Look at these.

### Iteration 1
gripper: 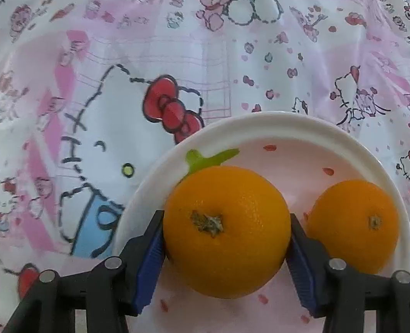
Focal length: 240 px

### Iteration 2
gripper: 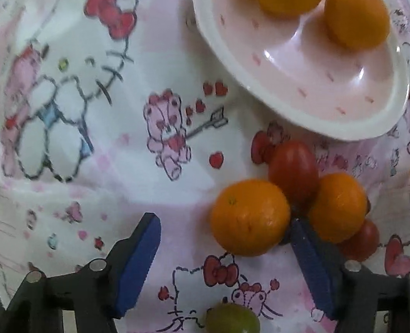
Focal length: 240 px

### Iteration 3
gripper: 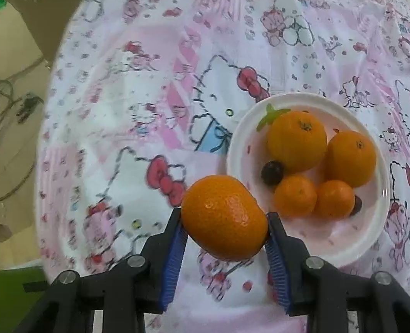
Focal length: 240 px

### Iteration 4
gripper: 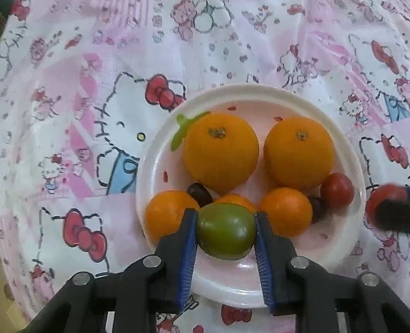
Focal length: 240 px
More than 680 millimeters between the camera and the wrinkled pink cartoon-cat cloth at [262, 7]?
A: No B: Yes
A
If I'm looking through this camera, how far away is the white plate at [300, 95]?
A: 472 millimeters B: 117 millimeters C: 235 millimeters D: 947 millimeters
C
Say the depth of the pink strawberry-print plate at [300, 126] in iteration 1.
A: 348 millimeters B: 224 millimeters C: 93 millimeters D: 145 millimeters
D
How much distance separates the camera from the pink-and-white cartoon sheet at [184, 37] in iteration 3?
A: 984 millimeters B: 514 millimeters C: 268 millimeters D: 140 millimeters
C
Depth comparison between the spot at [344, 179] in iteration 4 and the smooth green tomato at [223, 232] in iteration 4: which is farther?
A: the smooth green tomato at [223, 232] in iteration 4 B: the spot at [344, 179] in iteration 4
B
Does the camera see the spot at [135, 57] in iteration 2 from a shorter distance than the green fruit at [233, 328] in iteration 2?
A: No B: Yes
A
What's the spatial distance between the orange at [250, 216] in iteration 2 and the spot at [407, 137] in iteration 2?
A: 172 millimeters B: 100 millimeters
A
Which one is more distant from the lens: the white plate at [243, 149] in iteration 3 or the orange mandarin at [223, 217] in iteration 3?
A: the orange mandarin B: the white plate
B
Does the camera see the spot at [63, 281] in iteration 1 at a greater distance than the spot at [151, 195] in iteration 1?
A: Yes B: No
B
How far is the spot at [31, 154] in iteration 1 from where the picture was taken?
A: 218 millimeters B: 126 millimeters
B
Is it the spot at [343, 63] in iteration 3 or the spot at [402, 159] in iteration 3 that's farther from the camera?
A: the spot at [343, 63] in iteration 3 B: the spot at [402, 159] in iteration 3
A
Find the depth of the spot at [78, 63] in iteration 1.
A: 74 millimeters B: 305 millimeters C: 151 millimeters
C
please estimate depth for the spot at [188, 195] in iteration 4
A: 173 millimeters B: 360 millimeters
A
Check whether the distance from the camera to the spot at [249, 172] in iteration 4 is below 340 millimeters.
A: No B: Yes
B
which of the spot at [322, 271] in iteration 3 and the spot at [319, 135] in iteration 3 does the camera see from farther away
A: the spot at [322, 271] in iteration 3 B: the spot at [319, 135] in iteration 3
B
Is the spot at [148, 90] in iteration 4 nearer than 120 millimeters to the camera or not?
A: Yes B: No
B
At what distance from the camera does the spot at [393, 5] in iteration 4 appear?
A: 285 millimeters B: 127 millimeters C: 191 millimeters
A
